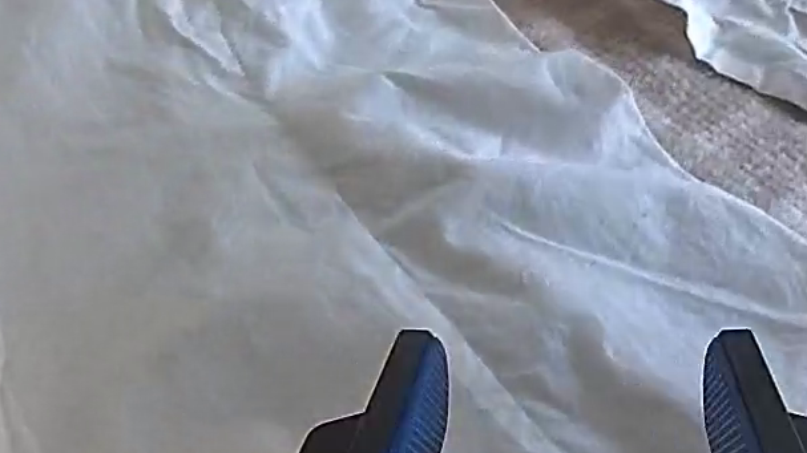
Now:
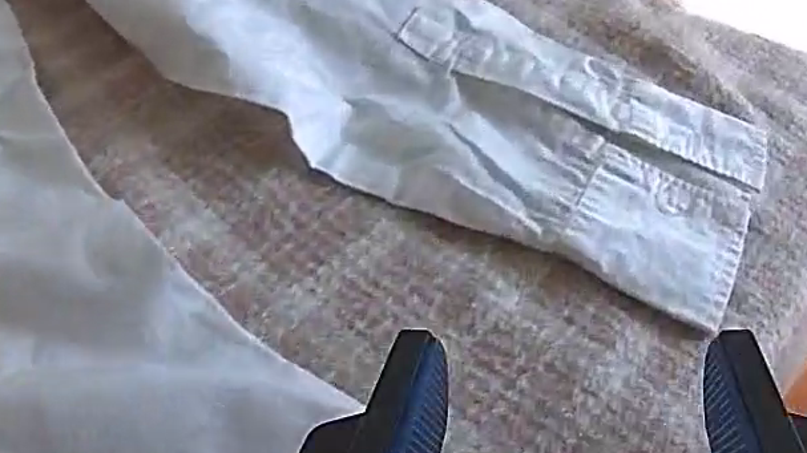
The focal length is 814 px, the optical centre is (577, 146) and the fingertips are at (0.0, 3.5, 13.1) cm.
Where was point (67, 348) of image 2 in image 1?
[528, 149]
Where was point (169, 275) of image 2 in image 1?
[620, 103]
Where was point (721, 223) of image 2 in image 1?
out of view
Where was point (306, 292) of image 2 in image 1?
[705, 140]
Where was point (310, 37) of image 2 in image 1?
out of view
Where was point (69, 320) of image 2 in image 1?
[534, 128]
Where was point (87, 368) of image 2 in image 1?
[550, 163]
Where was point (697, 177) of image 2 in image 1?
out of view
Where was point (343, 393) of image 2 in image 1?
[749, 203]
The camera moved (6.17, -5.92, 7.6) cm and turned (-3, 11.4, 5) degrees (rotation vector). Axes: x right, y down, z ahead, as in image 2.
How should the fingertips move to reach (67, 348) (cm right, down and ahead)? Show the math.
In image 1: (528, 149)
Lens distortion: too large to triangulate
Estimated depth ≈ 16.4 cm
Right of the camera ≈ -12.3 cm
Down from the camera ≈ 4.9 cm
Offset = (right, down, depth) − fingertips = (-12.3, 4.9, 16.4) − (0.0, 3.5, 13.1) = (-12.3, 1.4, 3.3) cm
Would closing now pinch that exact spot? no
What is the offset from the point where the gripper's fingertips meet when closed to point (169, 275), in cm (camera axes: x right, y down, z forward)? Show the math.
In image 1: (620, 103)
Lens distortion: too large to triangulate
Estimated depth ≈ 18.7 cm
Right of the camera ≈ -10.4 cm
Down from the camera ≈ 3.3 cm
Offset = (right, down, depth) − fingertips = (-10.4, 3.3, 18.7) − (0.0, 3.5, 13.1) = (-10.4, -0.2, 5.6) cm
Would closing now pinch that exact spot? no
